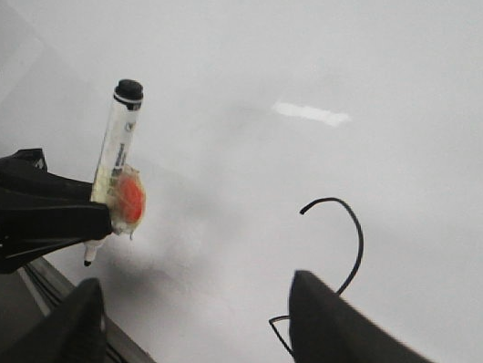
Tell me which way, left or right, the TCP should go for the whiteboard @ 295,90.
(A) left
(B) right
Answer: B
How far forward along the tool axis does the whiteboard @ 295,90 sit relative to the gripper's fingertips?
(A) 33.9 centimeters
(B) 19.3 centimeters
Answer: B
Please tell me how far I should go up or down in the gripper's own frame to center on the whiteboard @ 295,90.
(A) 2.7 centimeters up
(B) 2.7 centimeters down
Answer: A
